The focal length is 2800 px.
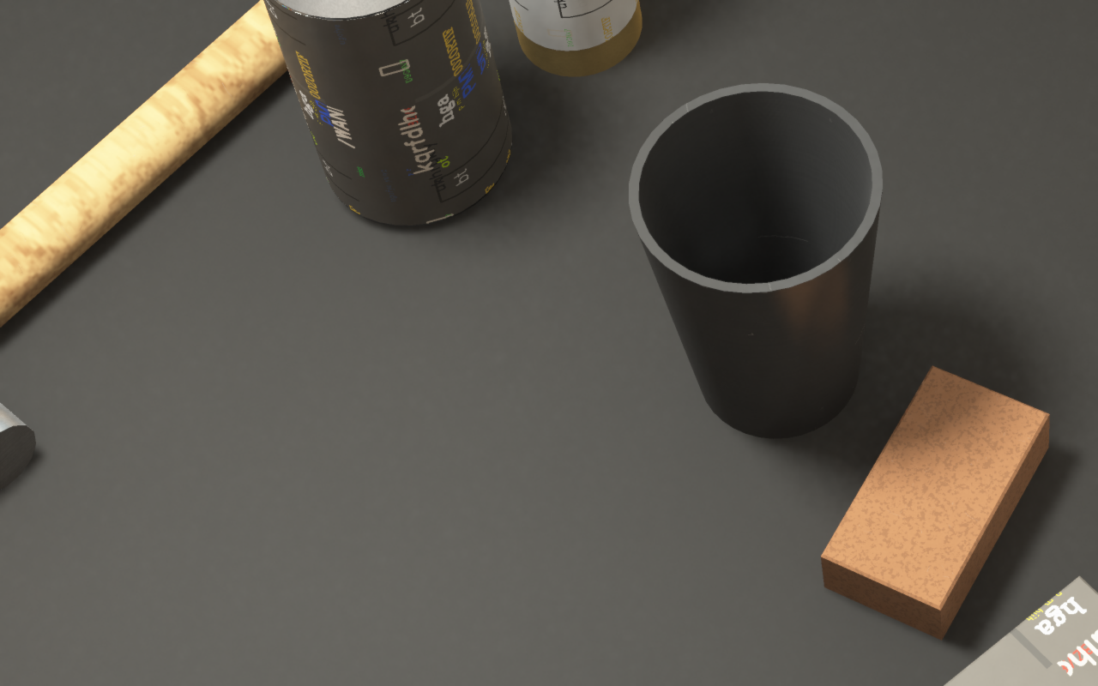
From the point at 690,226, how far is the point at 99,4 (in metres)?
0.275

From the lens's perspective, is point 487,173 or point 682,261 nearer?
point 682,261

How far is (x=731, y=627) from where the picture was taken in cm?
85.7

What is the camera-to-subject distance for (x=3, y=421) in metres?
0.903

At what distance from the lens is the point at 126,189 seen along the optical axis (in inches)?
37.52

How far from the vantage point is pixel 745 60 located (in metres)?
0.969

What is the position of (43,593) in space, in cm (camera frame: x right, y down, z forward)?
(-16.2, 8.0, 89.6)

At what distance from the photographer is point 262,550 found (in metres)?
0.893

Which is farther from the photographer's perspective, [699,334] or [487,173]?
[487,173]

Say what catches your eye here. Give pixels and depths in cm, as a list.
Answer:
- cup [763,222]: 88.0 cm

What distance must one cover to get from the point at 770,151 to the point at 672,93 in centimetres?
11.9

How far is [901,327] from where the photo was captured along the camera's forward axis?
0.905m

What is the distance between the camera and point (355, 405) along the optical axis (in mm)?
917

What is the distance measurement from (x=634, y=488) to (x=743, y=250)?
83 mm

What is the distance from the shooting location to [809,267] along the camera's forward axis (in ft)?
2.927

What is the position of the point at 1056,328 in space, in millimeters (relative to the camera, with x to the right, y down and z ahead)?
(162, -5, 896)

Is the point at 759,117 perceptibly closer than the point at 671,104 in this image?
Yes

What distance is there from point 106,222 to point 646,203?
0.218m
